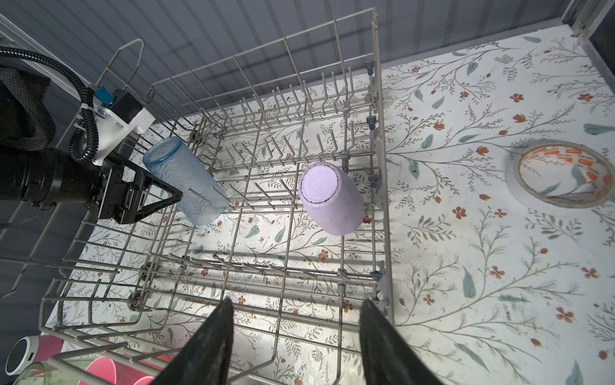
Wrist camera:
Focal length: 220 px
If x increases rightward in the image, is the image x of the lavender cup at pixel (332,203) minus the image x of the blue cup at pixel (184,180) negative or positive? positive
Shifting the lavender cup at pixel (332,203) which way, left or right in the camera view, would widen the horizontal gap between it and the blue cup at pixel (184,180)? right
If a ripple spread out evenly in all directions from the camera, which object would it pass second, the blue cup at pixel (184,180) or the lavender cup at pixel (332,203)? the blue cup
